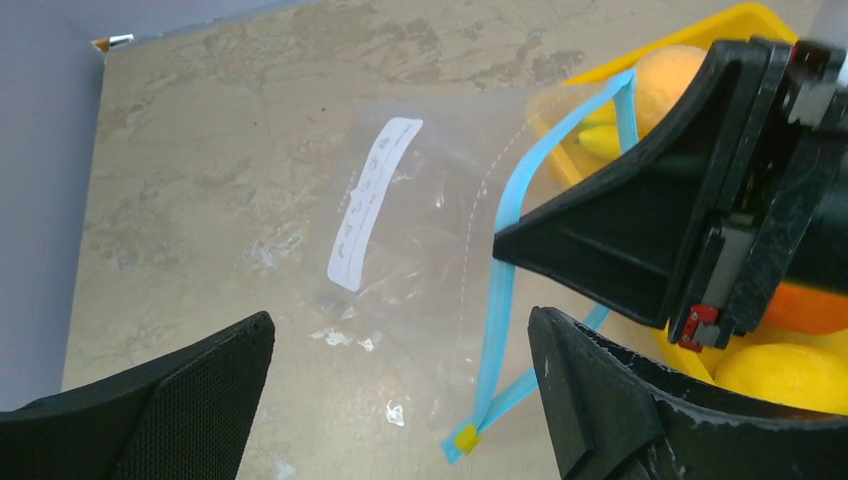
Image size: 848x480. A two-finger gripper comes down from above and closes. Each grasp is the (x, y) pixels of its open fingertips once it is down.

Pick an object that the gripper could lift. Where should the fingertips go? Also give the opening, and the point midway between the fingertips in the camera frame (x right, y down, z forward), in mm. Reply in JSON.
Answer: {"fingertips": [[353, 182], [412, 188]], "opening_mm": 55, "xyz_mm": [-43, -52, 383]}

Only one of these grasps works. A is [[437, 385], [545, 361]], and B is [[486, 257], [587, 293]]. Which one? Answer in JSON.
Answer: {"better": "A", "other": "off_balance"}

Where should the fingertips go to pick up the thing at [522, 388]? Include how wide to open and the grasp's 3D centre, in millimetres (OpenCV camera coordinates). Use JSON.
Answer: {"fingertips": [[444, 341], [540, 394]], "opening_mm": 56, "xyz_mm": [32, 65, 225]}

